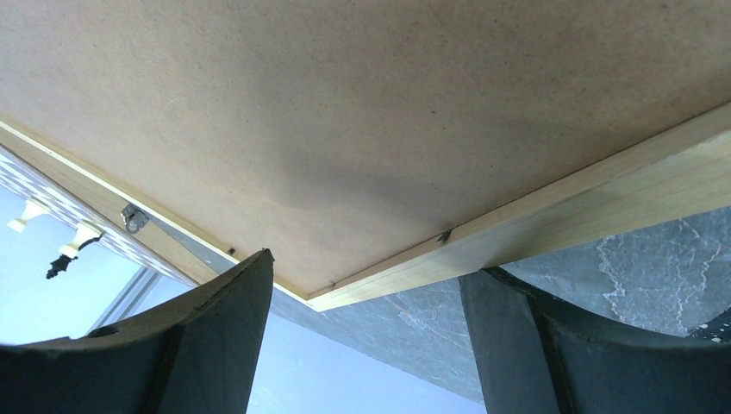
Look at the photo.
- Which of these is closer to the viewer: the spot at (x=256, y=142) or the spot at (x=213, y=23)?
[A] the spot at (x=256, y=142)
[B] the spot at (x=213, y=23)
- B
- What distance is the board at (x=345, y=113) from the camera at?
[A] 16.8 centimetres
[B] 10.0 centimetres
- B
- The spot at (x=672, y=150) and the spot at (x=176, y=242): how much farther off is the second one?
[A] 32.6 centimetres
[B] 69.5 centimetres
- A
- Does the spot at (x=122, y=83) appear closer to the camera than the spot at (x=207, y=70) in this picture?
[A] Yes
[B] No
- B
